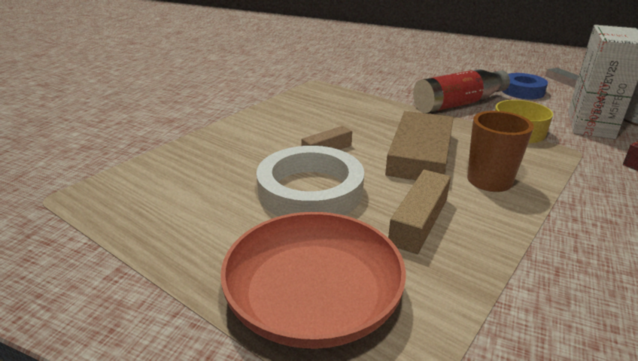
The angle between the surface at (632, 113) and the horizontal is 90°.
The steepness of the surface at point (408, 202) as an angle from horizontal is 0°.
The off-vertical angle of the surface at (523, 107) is 1°.
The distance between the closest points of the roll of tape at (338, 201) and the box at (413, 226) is 1.8 inches.
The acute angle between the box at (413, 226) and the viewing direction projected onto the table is 28°.
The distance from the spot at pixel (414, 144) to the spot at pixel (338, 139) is 3.5 inches.
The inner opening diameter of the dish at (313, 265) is 5.0 inches.
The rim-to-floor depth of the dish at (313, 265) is 0.9 inches.
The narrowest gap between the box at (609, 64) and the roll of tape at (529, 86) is 2.0 inches.
